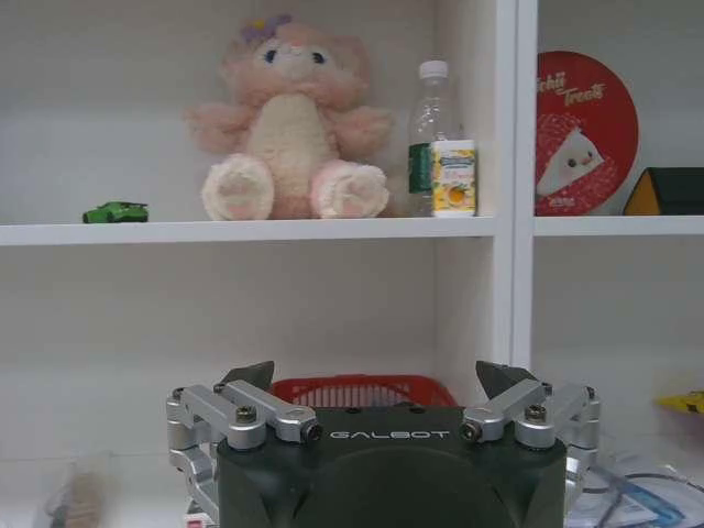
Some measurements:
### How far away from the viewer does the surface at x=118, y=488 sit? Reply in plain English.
Approximately 22 inches.

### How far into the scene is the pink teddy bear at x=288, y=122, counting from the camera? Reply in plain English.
20 inches from the camera.

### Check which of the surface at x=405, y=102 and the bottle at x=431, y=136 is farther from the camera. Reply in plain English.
The surface at x=405, y=102 is further away.

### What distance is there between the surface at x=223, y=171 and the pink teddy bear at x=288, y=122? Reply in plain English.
roughly 5 inches

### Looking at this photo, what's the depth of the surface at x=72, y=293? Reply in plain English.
That's 25 inches.

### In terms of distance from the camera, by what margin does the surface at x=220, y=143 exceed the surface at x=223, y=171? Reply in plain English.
About 4 inches.

